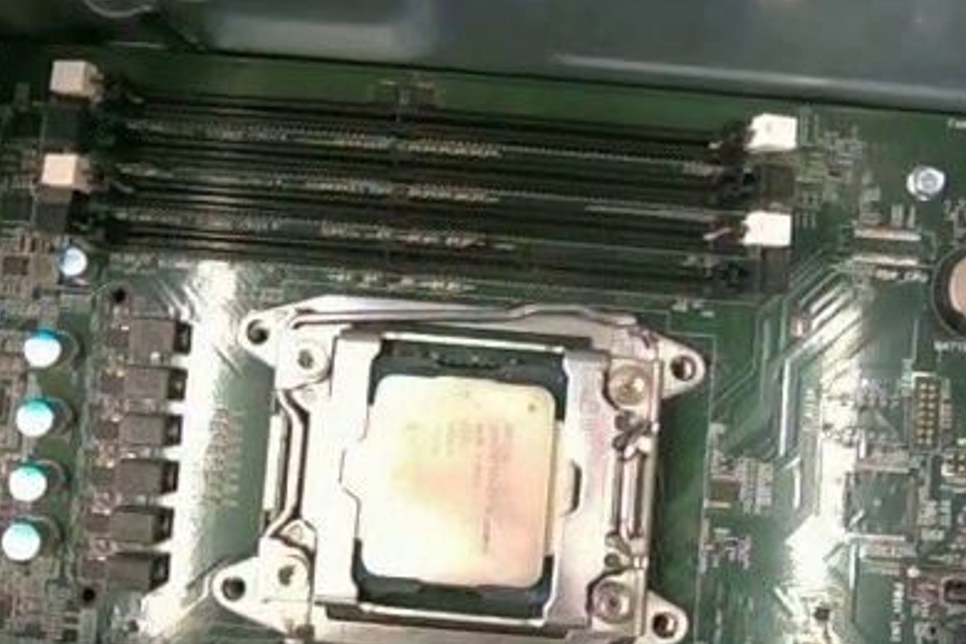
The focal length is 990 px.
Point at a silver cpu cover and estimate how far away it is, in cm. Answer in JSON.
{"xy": [456, 506], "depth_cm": 20.7}
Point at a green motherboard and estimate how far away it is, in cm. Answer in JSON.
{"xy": [880, 536], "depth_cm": 21.5}
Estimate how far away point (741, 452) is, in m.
0.216
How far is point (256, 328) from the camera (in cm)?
21.8
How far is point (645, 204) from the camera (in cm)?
21.9
